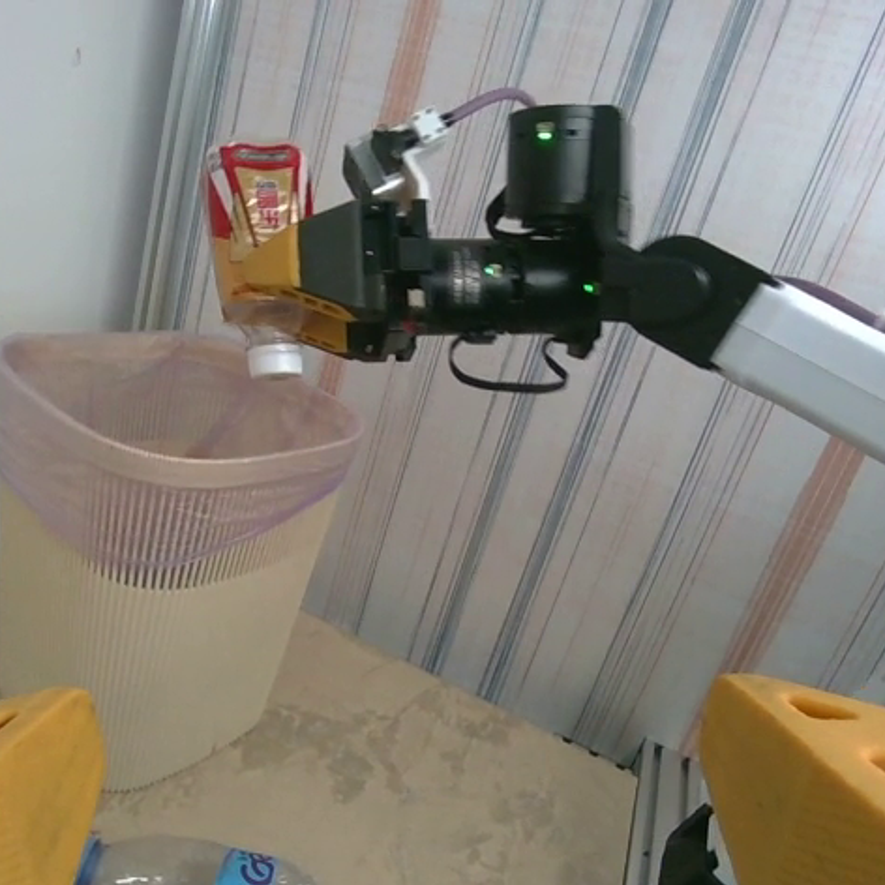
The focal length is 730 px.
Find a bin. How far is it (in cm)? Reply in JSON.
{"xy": [167, 488], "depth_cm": 45.5}
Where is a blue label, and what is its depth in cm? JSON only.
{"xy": [248, 872], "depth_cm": 47.5}
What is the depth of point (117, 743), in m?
0.551
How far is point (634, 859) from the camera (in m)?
0.640
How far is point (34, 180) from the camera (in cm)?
77.8
